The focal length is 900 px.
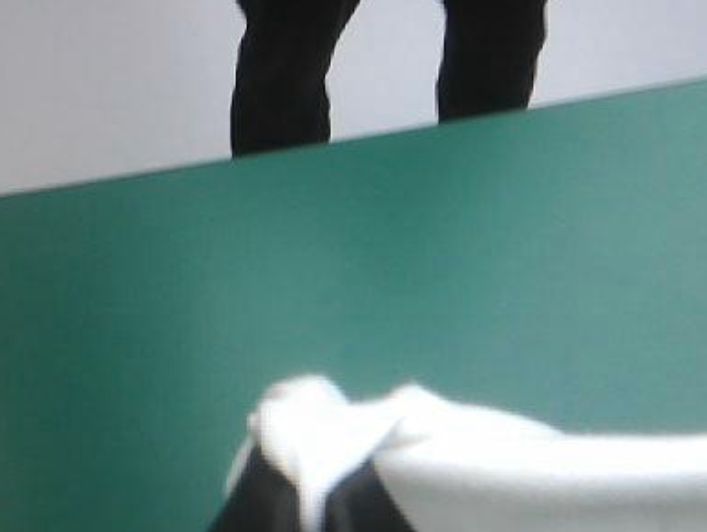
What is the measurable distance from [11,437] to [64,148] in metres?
1.415

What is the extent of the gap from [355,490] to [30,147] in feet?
6.136

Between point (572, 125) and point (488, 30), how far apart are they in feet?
1.820

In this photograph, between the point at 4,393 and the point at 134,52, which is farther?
the point at 134,52

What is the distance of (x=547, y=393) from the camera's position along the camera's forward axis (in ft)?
1.721

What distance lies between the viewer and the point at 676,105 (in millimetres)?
666

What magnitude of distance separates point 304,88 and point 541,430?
2.548 ft

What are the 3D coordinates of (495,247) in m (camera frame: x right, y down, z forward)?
(0.092, -0.012, 0.589)

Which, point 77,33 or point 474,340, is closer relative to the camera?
point 474,340

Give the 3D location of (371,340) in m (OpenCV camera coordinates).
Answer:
(0.011, 0.045, 0.546)

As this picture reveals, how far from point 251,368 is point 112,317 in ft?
0.317

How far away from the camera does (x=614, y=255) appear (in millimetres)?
584

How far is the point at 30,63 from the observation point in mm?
1977

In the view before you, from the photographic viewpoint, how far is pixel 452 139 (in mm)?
648

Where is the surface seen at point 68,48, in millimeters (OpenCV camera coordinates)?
(-638, -488, 2003)

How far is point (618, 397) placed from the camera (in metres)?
0.523

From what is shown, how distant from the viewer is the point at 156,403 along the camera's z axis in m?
0.520

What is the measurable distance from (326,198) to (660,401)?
0.806 ft

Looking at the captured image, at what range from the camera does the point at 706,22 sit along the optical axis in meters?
1.916

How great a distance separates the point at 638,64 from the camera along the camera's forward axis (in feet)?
6.054

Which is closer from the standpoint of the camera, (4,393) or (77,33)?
(4,393)
